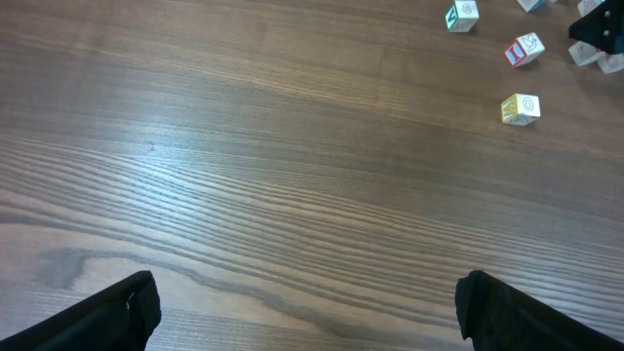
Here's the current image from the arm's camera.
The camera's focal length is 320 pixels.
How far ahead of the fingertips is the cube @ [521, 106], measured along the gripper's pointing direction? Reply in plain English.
The axial distance from the jaws to the cube @ [521, 106] is 32.6 cm.

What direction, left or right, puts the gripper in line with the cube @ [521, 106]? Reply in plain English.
From the hand's current position, the cube @ [521, 106] is to the right.

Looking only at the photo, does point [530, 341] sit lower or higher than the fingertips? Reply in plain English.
Point [530, 341] is lower in the photo.

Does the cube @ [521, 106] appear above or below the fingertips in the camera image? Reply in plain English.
In the camera image, the cube @ [521, 106] is above the fingertips.

